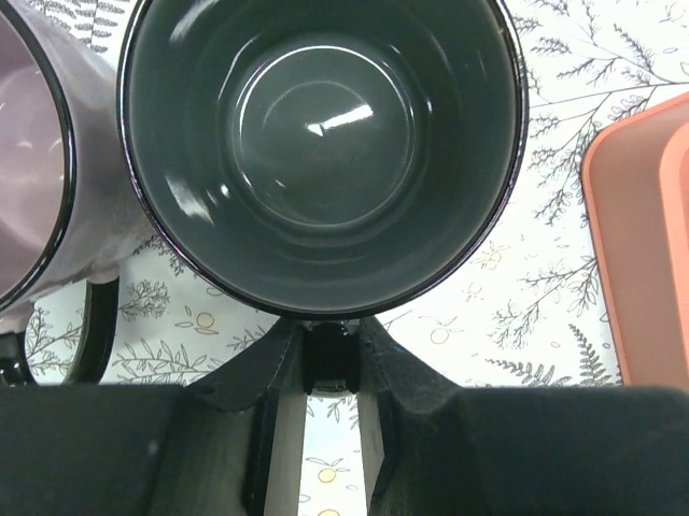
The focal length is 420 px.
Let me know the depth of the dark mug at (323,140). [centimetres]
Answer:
13.5 centimetres
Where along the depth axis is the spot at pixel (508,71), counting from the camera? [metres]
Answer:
0.094 metres
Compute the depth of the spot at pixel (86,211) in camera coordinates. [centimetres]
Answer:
10.1 centimetres
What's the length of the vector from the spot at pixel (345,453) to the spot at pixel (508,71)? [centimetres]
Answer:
17.8 centimetres
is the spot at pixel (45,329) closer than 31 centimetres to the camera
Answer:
yep
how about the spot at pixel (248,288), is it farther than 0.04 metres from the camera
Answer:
yep
